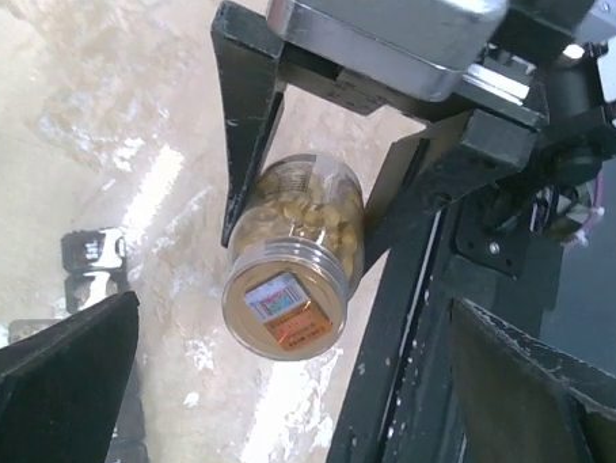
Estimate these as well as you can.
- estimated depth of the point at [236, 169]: 205 millimetres
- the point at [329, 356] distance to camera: 411 millimetres
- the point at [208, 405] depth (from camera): 377 millimetres
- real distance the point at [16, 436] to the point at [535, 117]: 147 millimetres
